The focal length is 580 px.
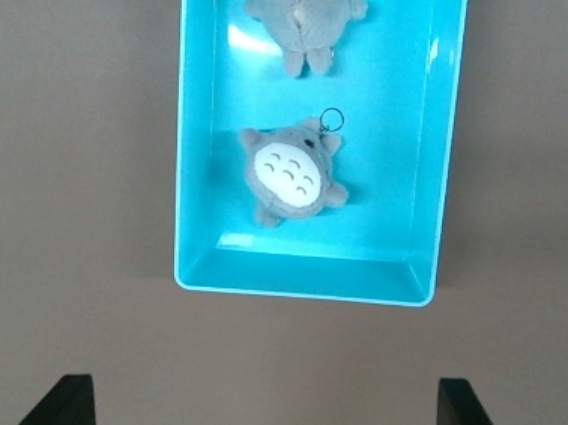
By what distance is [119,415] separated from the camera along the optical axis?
0.696 meters

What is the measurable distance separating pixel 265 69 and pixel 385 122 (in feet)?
0.447

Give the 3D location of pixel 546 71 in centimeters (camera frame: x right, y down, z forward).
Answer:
(26.8, -14.4, 57.9)

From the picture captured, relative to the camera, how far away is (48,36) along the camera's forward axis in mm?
603

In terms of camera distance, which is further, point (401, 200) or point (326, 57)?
point (401, 200)

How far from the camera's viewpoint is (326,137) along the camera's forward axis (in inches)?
23.56

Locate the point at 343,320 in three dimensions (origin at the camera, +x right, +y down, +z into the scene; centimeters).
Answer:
(6.7, 12.0, 65.2)

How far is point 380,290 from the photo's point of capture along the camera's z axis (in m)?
0.563

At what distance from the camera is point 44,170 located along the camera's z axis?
0.635 metres

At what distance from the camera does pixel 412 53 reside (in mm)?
585

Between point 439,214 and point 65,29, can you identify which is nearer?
point 439,214

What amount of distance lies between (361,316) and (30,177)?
39.2 centimetres

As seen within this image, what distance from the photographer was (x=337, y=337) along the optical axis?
657mm

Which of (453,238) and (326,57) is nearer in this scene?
(326,57)

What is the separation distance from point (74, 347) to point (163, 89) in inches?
12.37

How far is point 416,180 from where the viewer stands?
0.612m

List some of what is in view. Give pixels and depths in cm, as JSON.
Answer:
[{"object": "white belly", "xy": [295, 174], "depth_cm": 54.8}, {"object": "blue container", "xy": [199, 111], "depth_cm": 56.5}]

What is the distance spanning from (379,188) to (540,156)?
17.1cm
